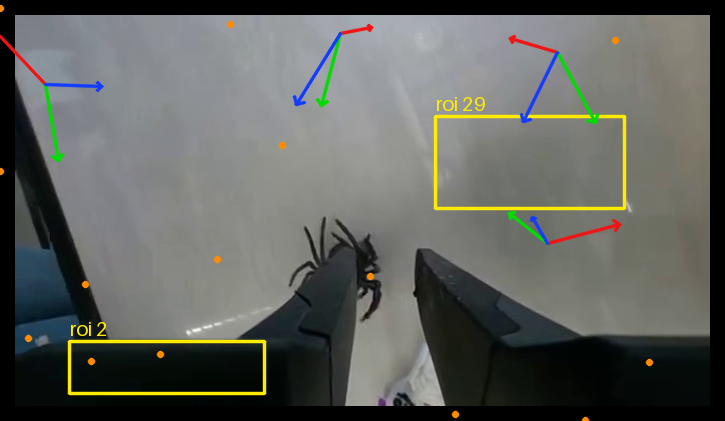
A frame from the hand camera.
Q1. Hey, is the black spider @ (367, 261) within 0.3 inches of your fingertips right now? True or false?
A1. False.

